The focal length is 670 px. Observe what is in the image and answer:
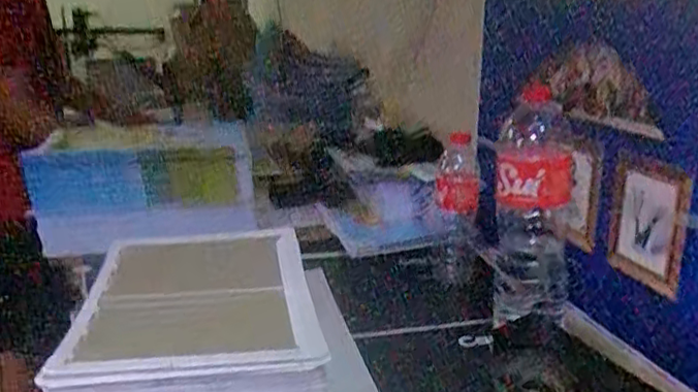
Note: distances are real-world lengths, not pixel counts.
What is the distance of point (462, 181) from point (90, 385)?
62.5cm

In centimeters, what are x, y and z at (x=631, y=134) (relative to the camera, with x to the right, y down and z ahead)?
(33.4, -7.3, 79.2)

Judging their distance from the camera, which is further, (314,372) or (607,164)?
(607,164)

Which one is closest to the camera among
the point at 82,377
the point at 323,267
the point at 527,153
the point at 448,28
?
the point at 82,377

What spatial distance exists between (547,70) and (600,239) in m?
0.22

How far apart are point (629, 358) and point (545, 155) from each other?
0.23m

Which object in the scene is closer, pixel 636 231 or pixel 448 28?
pixel 636 231

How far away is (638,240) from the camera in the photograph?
78.4cm

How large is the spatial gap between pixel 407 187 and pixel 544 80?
0.37 meters

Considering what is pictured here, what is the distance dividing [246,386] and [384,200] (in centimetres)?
70.2

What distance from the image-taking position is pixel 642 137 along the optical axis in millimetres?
780

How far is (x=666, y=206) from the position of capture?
0.75 m

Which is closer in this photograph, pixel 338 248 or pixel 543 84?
pixel 543 84

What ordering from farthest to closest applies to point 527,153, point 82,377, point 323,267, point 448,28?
point 323,267, point 448,28, point 527,153, point 82,377

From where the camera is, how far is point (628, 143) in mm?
798

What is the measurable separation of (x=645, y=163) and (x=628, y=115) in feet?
0.20

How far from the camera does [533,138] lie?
75.0cm

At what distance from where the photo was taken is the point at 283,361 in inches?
20.35

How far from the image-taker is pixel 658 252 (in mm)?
768

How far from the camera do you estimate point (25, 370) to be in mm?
498

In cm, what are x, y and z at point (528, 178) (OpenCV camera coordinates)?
(20.0, -1.9, 74.9)

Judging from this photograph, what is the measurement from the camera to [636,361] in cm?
70.0

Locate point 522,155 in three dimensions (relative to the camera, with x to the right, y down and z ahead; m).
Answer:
(0.199, -0.047, 0.765)
